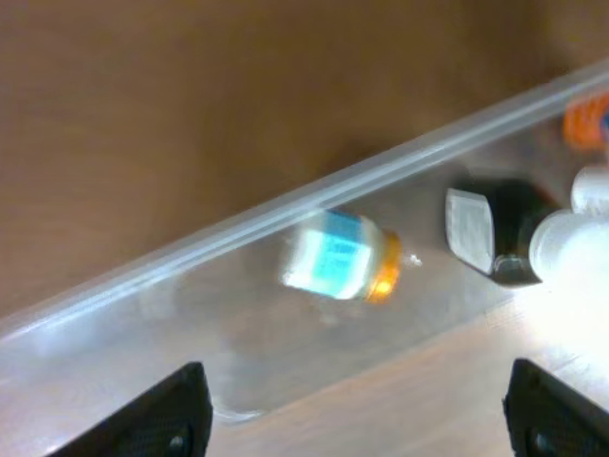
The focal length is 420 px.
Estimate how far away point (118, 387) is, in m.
0.242
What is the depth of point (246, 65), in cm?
23.1
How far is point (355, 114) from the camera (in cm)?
24.4
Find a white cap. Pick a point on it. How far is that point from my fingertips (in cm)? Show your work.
Where the fingertips would meet: pixel (358, 383), depth ≈ 9.5 cm
White cap: pixel (582, 251), depth ≈ 15.2 cm
Ahead = object depth - fingertip depth = 15.2 - 9.5 = 5.7 cm
Right of the fingertips ≈ 8.0 cm
Down from the fingertips ≈ -2.8 cm
Distance = √(ahead² + right² + down²) = √(5.7² + 8.0² + (-2.8)²) = 10.2 cm
